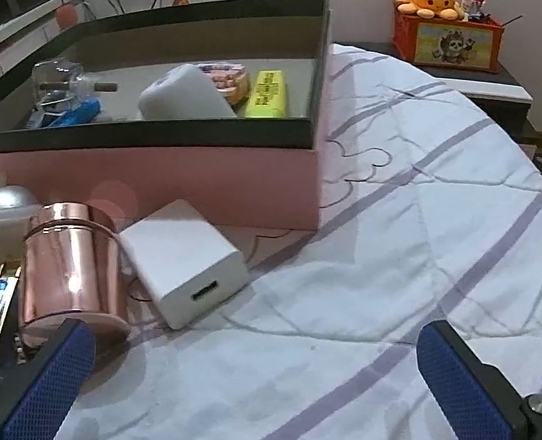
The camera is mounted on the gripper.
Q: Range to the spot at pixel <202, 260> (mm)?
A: 146
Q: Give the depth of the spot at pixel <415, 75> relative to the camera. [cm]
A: 29.0
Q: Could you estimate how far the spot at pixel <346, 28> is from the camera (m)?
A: 1.160
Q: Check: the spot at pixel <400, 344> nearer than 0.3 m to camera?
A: yes
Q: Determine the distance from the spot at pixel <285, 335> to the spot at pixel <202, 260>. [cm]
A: 4.3
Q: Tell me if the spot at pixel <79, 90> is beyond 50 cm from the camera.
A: no
